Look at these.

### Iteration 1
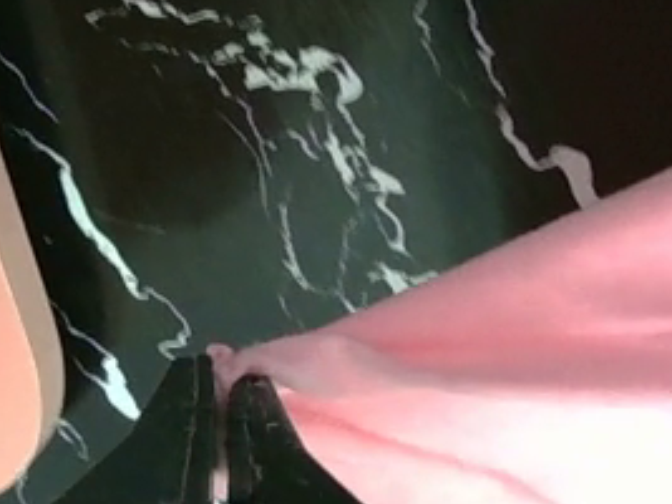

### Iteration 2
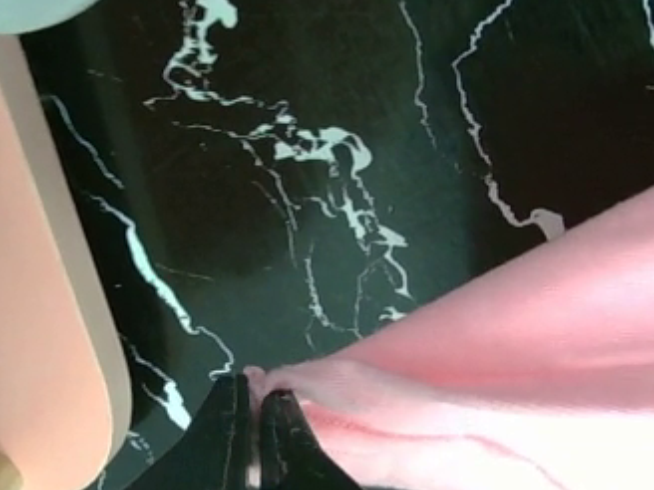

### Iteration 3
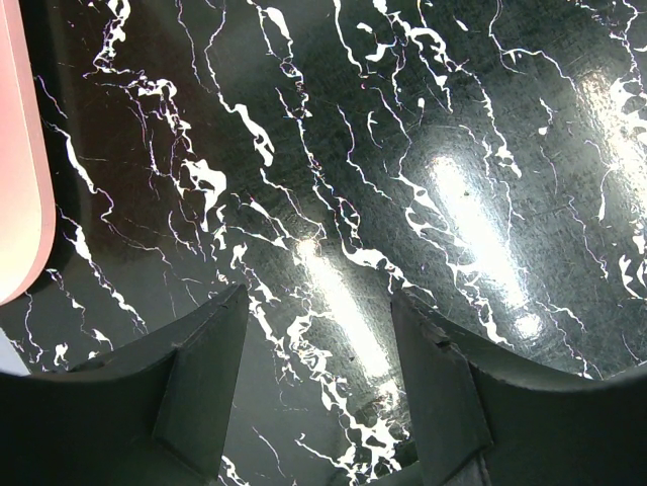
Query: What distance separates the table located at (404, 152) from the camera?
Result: Maybe 29.5 cm.
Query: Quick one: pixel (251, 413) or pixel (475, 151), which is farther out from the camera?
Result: Pixel (251, 413), by depth.
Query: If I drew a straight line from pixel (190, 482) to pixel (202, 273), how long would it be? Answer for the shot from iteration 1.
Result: They're about 20.5 cm apart.
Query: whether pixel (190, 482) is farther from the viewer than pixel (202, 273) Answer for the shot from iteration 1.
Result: No
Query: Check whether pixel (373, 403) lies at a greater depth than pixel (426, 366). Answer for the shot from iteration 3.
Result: Yes
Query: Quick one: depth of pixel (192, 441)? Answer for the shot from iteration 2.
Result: The camera is 10.5 cm from pixel (192, 441).
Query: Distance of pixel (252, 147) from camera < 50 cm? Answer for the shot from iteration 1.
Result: Yes
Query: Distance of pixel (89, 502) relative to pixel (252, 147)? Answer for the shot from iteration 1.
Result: I get 18.6 cm.
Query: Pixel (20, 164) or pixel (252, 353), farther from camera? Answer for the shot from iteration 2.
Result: Pixel (252, 353) is the more distant one.
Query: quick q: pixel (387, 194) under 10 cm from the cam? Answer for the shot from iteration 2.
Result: No
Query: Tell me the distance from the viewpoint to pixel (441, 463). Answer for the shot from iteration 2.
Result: Somewhere near 23.2 cm.
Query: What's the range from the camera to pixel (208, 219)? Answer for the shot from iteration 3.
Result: That's 31.7 cm.
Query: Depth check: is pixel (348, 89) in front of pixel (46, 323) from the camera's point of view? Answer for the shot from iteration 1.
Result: Yes
